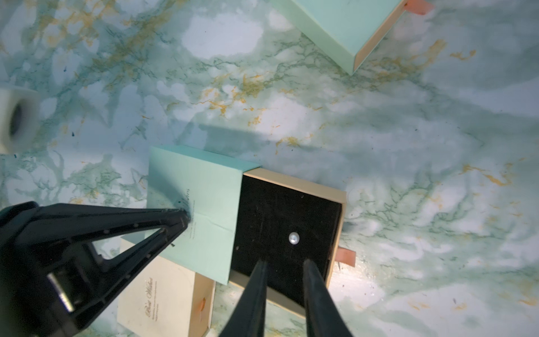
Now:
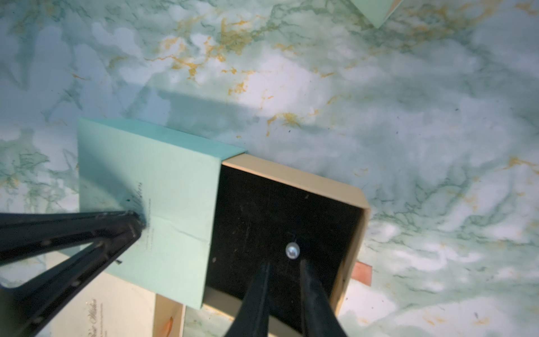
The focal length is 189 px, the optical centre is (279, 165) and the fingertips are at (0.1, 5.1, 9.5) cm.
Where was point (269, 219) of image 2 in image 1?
[277, 215]
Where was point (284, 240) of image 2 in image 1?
[288, 231]
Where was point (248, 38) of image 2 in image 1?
[261, 86]
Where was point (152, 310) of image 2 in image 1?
[192, 286]
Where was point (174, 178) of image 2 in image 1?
[211, 185]
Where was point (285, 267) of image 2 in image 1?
[289, 252]
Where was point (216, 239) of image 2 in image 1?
[239, 231]
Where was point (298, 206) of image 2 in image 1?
[296, 204]
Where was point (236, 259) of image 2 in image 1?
[254, 247]
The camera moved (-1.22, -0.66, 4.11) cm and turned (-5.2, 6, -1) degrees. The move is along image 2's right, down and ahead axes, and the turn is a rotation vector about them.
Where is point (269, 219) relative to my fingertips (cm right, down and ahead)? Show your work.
In image 1: (277, 215)
Lens distortion: small
Corrected for the turn = (277, 215) rotated by (5.2, -6, 1) degrees = (257, 197)
Shift in y = 197 - 219 = -22 px
Pixels from centre = 197 - 165 = 32 px
Depth = (focal length * move down - pixels from centre * move ahead) / shift = (189 * (-0.66) - 32 * 4.11) / (-22) = (-124.74 - 131.52) / (-22) = -256.26 / (-22) = 11.6 cm
Right of the camera = (x - centre x) * depth / focal length = (269 - 279) * 11.6 / 189 = -0.6 cm
Down from the camera = (y - centre y) * depth / focal length = (219 - 165) * 11.6 / 189 = 3.3 cm
Offset = (right, down, depth) - fingertips = (-0.6, 3.3, 11.6) - (0.1, 5.1, 9.5) = (-0.7, -1.8, 2.1) cm
Is that point where the fingertips would close? no
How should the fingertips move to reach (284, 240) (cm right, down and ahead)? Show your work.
In image 1: (288, 231)
Lens distortion: small
Corrected for the turn = (288, 231) rotated by (5.2, -6, 1) degrees = (267, 212)
Shift in y = 212 - 240 = -28 px
Pixels from centre = 212 - 165 = 47 px
Depth = (focal length * move down - pixels from centre * move ahead) / shift = (189 * (-0.66) - 47 * 4.11) / (-28) = (-124.74 - 193.17) / (-28) = -317.91 / (-28) = 11.4 cm
Right of the camera ≈ 0.3 cm
Down from the camera ≈ 4.3 cm
Offset = (right, down, depth) - fingertips = (0.3, 4.3, 11.4) - (0.1, 5.1, 9.5) = (0.2, -0.8, 1.9) cm
Is that point where the fingertips would close? no
